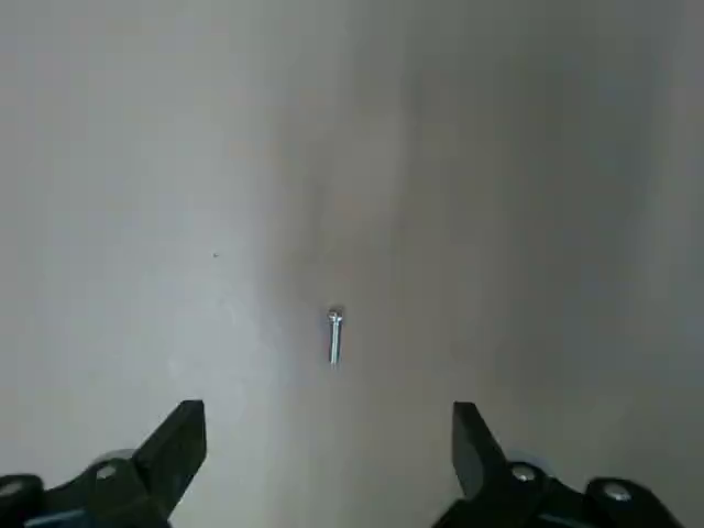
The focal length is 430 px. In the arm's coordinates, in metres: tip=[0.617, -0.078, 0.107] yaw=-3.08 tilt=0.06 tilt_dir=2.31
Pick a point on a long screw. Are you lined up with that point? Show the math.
Long screw: pixel (333, 336)
Where the gripper would land: (337, 322)
Offset right in the picture ≈ -0.003 m
Offset up in the picture ≈ -0.009 m
Picture right, in the arm's axes = (cos(yaw), sin(yaw)) = (cos(-3.08), sin(-3.08)) = (-0.998, -0.062)
Picture up, in the arm's axes = (-sin(yaw), cos(yaw)) = (0.062, -0.998)
Move = offset right × picture right + offset up × picture up = -0.003 × (-0.998, -0.062) + (-0.009) × (0.062, -0.998) = (0.002, 0.009) m
New position = tip + move = (0.617, -0.078) + (0.002, 0.009) = (0.619, -0.069) m
Length of the move = √(0.002² + 0.009²) = 0.009 m
Lined up (within 0.02 m)? 0.009 < 0.02, so yes
